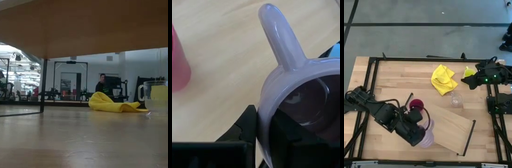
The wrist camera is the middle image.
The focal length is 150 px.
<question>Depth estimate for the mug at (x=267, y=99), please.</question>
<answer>approximately 89 mm</answer>
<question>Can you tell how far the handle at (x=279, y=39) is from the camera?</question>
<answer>approximately 92 mm</answer>
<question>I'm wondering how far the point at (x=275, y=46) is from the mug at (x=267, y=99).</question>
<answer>approximately 33 mm</answer>
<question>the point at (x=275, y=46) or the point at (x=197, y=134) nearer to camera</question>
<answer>the point at (x=275, y=46)</answer>
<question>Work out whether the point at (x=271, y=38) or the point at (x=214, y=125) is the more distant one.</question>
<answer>the point at (x=214, y=125)</answer>
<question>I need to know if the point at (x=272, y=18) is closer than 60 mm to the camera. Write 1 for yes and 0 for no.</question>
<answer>0</answer>
